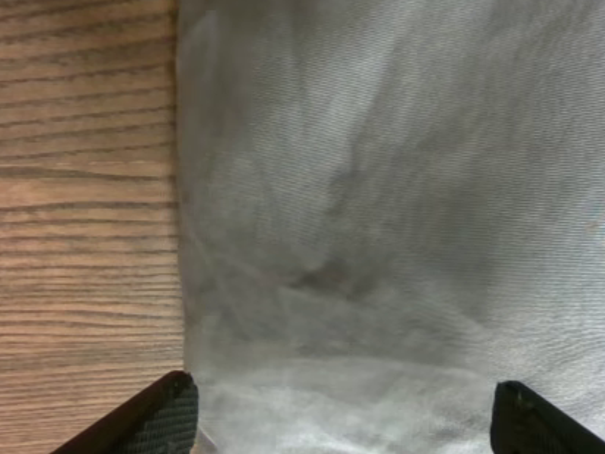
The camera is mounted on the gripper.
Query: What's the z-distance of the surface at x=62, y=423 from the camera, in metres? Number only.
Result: 0.206
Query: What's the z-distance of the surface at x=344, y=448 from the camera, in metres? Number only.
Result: 0.222
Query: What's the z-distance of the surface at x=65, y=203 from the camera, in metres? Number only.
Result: 0.156
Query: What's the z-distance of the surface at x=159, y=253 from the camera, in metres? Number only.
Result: 0.166
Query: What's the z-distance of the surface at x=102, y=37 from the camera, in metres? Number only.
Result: 0.132
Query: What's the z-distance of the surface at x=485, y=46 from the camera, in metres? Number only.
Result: 0.134
